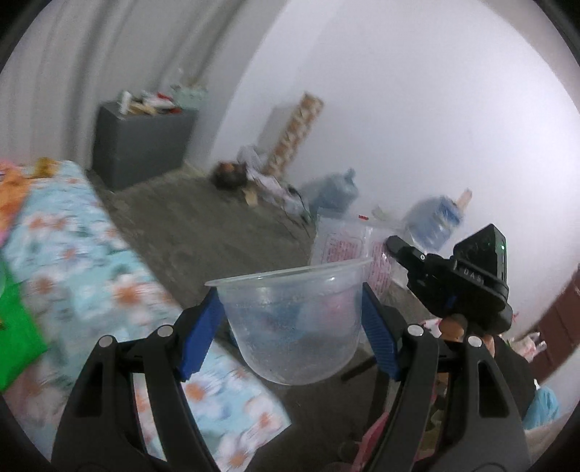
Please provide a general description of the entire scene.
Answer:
The photo shows an indoor room with a grey floor, seen through a wide, distorted lens. On the left is a surface covered with a floral-patterned fabric, and a dark grey cabinet with items on top stands near the far wall. Black gripper parts frame a translucent, ribbed object at the lower centre, and large clear water bottles stand near the white wall on the right.
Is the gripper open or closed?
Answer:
The gripper is open, with its two fingers spread apart around a translucent object.
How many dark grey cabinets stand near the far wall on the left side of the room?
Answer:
There is one dark grey cabinet.
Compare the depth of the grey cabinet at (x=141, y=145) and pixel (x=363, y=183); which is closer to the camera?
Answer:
The grey cabinet at (x=141, y=145)
